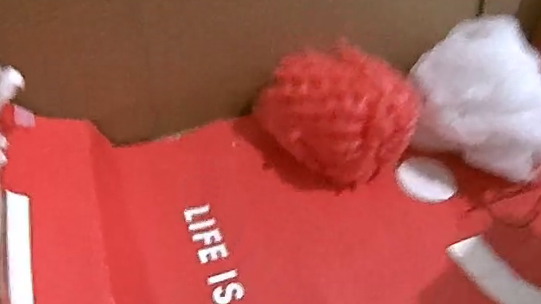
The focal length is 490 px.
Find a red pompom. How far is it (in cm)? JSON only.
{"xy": [341, 110], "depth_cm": 21.3}
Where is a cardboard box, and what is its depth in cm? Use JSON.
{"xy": [145, 13], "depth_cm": 20.6}
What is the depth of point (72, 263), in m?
0.183
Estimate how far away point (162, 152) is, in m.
0.260
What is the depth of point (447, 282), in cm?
21.0
